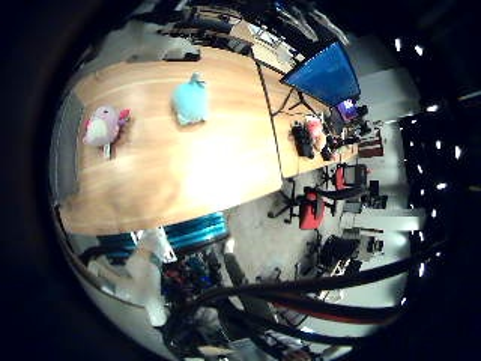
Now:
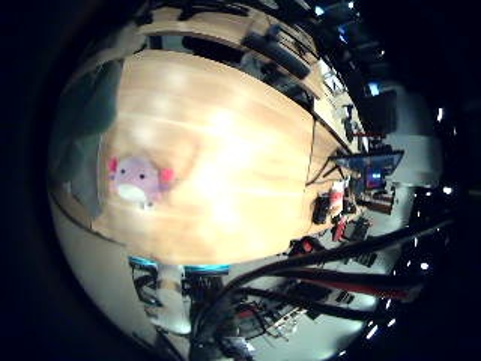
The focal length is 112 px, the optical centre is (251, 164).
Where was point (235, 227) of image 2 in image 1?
[201, 157]
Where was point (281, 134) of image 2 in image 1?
[223, 71]
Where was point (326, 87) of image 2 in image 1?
[264, 42]
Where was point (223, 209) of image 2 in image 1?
[181, 138]
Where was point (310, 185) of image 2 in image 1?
[277, 115]
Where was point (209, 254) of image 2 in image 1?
[182, 203]
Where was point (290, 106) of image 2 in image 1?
[226, 53]
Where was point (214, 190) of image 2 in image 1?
[167, 120]
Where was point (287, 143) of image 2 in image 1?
[232, 76]
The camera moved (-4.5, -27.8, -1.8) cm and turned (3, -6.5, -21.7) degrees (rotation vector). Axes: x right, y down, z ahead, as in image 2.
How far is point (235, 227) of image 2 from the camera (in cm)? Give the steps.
Same point in image 1: (201, 157)
Lens distortion: too large to triangulate
Estimated depth ~ 36.8 cm
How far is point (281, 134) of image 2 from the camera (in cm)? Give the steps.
Same point in image 1: (223, 71)
Lens distortion: too large to triangulate
Estimated depth ~ 44.1 cm
